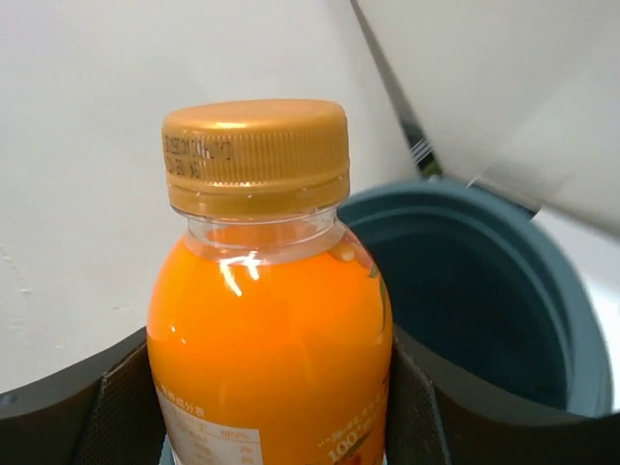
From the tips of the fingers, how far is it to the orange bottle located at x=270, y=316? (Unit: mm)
56 millimeters
